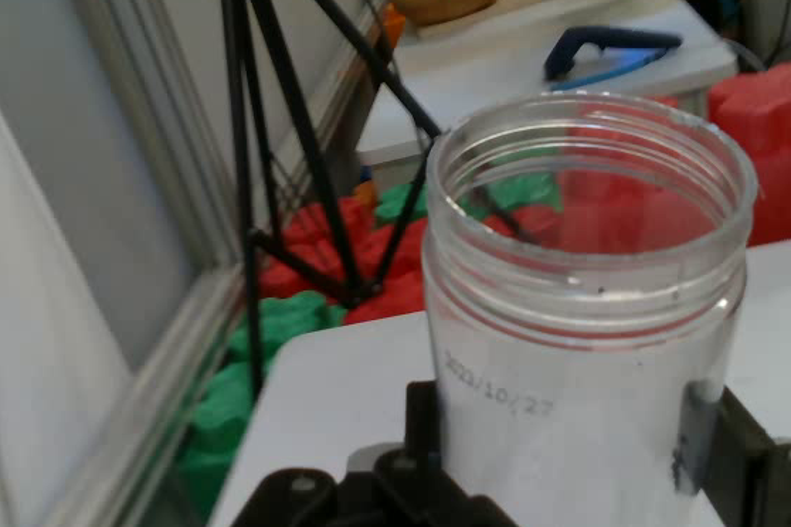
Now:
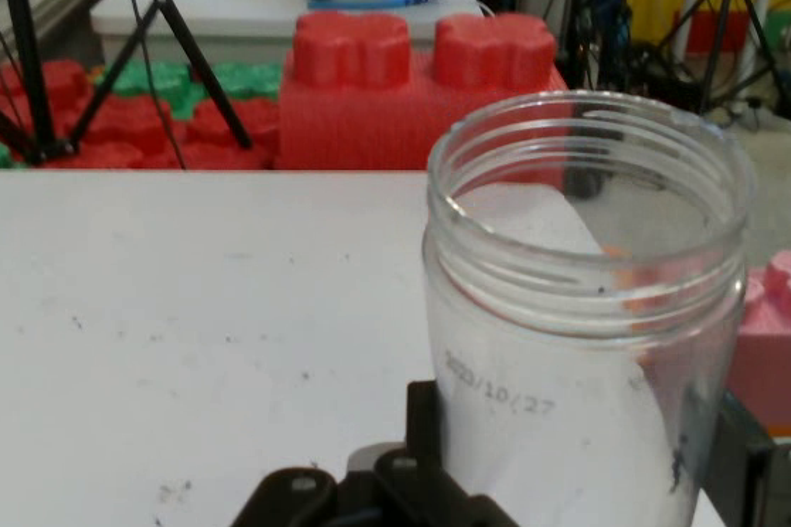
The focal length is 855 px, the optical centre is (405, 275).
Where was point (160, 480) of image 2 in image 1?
out of view
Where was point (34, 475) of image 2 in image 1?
out of view
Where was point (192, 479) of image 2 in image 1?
out of view
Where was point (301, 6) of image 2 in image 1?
[542, 92]
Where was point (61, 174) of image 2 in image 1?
[388, 320]
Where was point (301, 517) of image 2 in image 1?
on the gripper
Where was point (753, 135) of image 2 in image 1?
out of view
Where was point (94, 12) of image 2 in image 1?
[360, 147]
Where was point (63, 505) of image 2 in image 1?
out of view
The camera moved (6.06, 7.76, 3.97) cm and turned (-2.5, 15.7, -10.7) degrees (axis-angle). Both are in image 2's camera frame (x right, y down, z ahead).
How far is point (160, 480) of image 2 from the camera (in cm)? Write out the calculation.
In image 1: out of view, so can't triangulate
Estimated depth ≈ 47.3 cm
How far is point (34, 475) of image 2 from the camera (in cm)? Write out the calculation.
In image 1: out of view, so can't triangulate
Estimated depth ≈ 47.5 cm
